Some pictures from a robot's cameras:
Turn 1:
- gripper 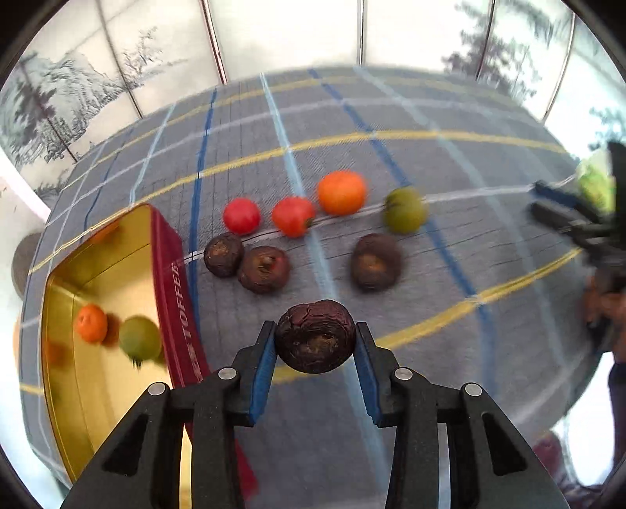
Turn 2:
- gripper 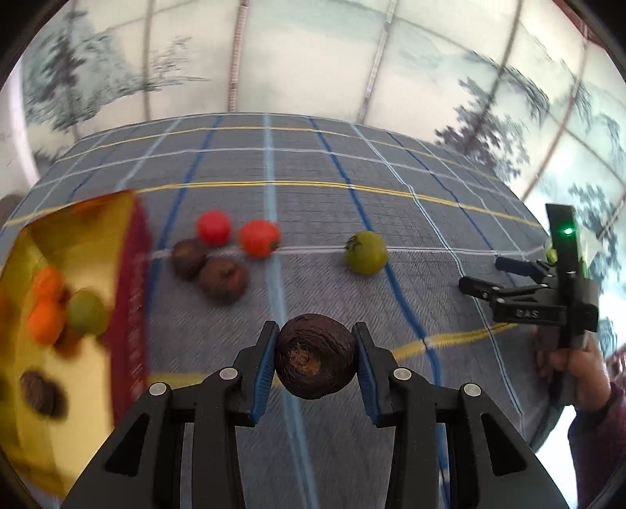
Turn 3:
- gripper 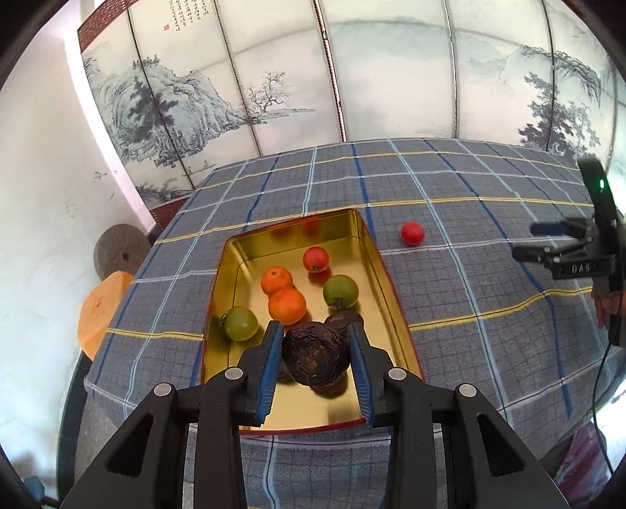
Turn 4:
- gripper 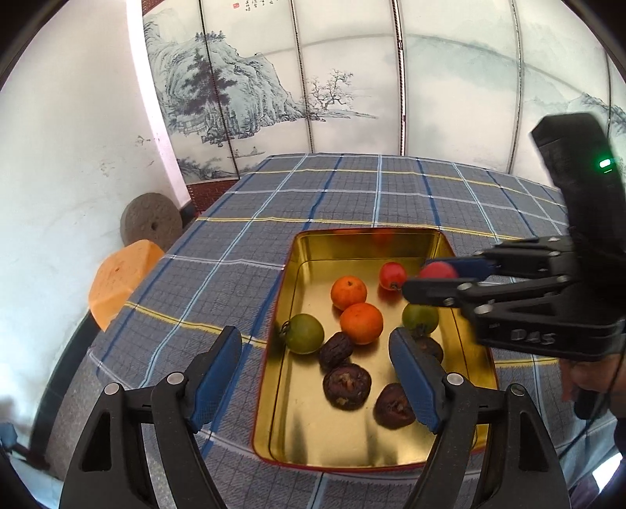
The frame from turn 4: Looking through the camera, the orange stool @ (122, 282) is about 580mm away.
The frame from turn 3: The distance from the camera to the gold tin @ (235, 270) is 309mm.
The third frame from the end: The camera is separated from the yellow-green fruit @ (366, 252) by 189mm.
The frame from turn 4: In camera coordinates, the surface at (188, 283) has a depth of 309mm.
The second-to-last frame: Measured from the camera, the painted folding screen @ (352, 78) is 703mm away.
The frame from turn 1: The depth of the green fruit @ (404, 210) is 169mm.
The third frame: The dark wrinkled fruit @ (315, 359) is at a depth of 106mm.
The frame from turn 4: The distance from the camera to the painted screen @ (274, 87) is 941mm.
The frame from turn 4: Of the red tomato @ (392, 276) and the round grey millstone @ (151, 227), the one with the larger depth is the round grey millstone.
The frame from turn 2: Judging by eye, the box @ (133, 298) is 127mm from the camera.
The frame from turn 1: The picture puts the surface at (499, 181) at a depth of 224mm.
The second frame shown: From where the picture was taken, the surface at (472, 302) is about 211mm away.
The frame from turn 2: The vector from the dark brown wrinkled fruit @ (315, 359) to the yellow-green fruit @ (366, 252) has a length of 113mm.
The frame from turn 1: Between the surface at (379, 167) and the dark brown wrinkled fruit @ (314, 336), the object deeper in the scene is the surface at (379, 167).
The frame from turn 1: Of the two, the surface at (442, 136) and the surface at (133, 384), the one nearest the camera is the surface at (133, 384).
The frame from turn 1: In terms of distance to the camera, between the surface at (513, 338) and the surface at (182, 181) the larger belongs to the surface at (182, 181).
